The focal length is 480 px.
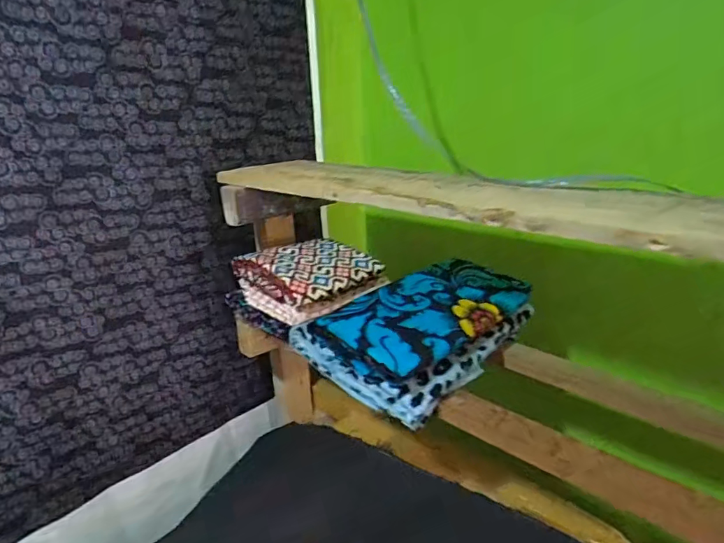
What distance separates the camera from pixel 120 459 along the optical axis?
0.748 m

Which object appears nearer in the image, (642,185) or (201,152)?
(642,185)

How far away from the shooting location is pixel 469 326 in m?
0.564

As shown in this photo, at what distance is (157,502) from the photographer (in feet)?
2.653

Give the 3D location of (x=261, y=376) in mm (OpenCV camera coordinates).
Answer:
(-191, 198, 914)

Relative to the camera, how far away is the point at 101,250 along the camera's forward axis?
0.675m

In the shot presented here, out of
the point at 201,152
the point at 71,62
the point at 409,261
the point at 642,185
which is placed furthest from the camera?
the point at 409,261

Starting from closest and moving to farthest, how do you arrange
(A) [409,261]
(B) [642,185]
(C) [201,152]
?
1. (B) [642,185]
2. (C) [201,152]
3. (A) [409,261]

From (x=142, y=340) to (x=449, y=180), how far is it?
0.517 m

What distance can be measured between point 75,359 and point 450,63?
2.423ft

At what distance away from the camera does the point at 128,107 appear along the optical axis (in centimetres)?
66.2

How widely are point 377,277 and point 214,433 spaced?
1.487ft

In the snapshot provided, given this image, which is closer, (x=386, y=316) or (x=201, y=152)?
(x=386, y=316)

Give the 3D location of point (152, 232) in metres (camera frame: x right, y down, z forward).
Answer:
(-0.313, -0.058, 0.723)

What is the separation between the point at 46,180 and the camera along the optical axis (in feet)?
2.001

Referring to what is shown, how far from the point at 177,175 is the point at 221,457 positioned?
51.0cm

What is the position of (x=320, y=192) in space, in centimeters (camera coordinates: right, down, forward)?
(-5.0, -9.4, 58.0)

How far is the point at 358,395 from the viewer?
54.7 cm

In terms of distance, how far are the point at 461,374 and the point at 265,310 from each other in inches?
11.44

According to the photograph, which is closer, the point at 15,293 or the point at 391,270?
the point at 15,293

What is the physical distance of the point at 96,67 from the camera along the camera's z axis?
62.3 cm

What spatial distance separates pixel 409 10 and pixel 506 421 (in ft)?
2.323

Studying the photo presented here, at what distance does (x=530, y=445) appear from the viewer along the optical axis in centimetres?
46.1
